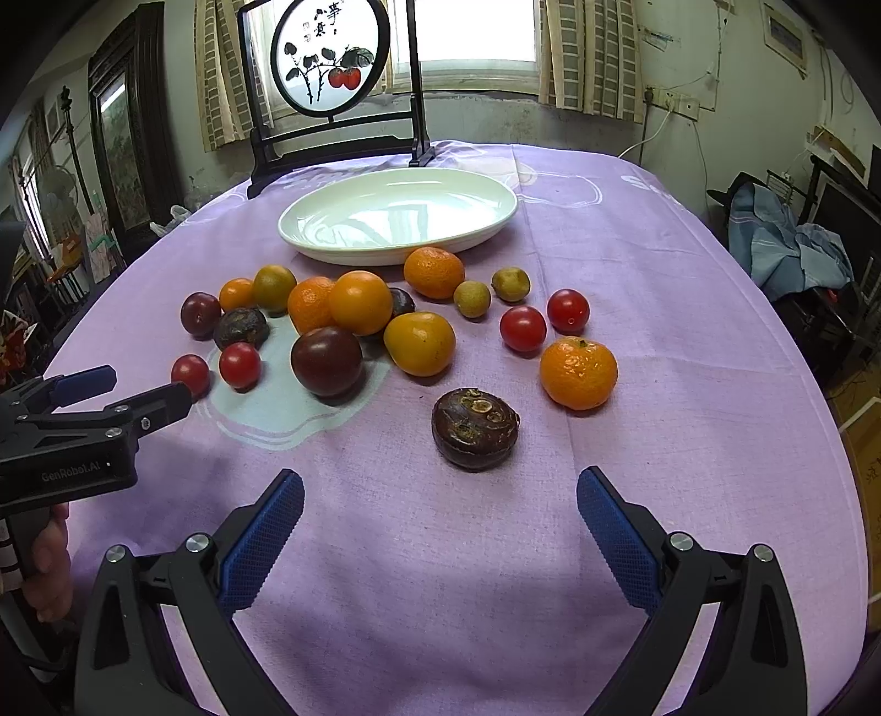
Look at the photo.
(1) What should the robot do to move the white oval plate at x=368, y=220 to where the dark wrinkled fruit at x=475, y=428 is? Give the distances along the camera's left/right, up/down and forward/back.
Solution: right by 9.8 cm, down by 19.9 cm, back by 20.3 cm
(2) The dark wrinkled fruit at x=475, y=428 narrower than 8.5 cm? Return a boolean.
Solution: true
